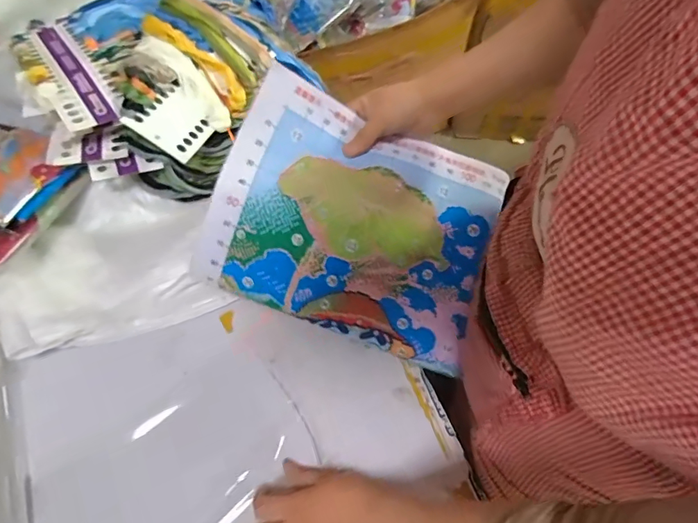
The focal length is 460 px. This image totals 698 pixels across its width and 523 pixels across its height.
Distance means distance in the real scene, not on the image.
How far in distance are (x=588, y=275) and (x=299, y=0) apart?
113.7 centimetres

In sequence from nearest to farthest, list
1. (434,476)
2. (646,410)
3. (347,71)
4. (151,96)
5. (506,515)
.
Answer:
(646,410), (506,515), (434,476), (151,96), (347,71)

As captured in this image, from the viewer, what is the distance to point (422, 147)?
0.532 meters

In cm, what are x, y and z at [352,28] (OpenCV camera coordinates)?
(1.0, -63.0, 123.4)

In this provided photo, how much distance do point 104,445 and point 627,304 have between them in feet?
1.767

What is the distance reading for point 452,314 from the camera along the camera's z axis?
1.700 ft

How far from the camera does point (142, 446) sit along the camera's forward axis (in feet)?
1.693

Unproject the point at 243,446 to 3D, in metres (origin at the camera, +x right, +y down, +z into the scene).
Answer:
(-0.120, 0.211, 0.521)

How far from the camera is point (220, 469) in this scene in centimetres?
50.7

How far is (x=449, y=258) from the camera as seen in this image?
524 millimetres

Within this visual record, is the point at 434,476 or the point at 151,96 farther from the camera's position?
the point at 151,96

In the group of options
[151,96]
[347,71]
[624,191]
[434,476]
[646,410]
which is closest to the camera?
[624,191]

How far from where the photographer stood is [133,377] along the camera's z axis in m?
0.539

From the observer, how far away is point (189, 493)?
0.495 m

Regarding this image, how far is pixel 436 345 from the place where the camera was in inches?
20.33

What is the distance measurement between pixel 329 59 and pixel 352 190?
784 millimetres

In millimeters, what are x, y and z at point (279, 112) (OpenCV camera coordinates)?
(-73, -158, 485)

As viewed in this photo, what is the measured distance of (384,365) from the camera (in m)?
0.551

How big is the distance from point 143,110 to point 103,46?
0.153 meters

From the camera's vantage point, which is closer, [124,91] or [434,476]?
[434,476]

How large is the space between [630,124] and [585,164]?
0.024 metres

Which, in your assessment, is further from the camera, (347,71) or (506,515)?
(347,71)

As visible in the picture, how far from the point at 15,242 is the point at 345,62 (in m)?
0.901
